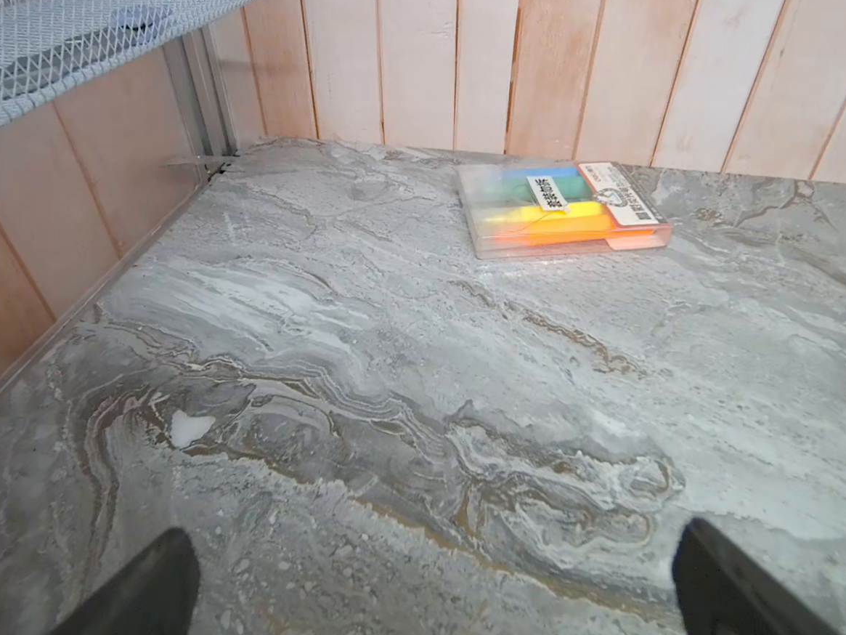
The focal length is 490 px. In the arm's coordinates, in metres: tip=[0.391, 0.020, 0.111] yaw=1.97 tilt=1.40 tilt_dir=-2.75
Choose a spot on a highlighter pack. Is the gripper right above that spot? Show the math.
Highlighter pack: at (567, 208)
Where the gripper would land: below the picture
Error right in the picture ~ 0.095 m
Error up in the picture ~ 0.256 m
Picture right, in the arm's axes = (cos(yaw), sin(yaw)) = (cos(1.97), sin(1.97)) = (-0.389, 0.921)
Picture up, in the arm's axes = (-sin(yaw), cos(yaw)) = (-0.921, -0.389)
Move = error right * picture right + error up * picture up = 0.095 * (-0.389, 0.921) + 0.256 * (-0.921, -0.389) = (-0.273, -0.012) m
New position = tip + move = (0.391, 0.020) + (-0.273, -0.012) = (0.118, 0.008) m
Length of the move = sqrt((-0.273)**2 + (-0.012)**2) = 0.273 m
Lined up (within 0.02 m)? 0.273 >= 0.02, so no
